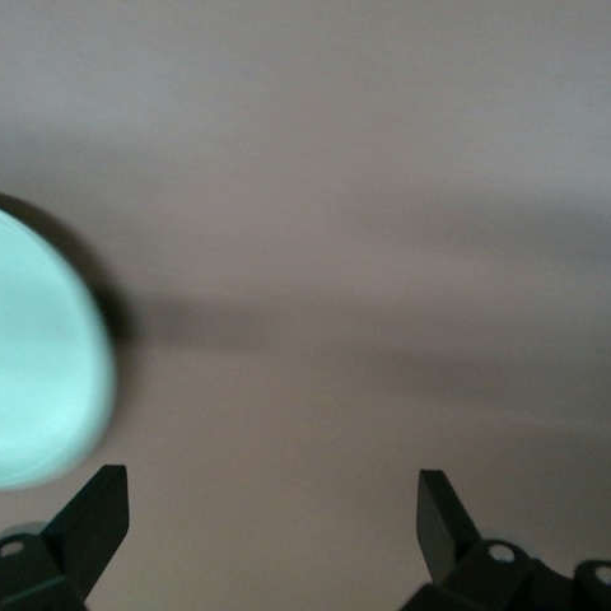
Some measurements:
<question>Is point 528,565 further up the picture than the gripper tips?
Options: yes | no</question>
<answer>no</answer>
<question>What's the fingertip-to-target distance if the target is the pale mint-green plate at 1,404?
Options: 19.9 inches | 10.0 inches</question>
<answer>10.0 inches</answer>
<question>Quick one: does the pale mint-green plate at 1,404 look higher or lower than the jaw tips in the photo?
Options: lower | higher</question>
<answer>higher</answer>
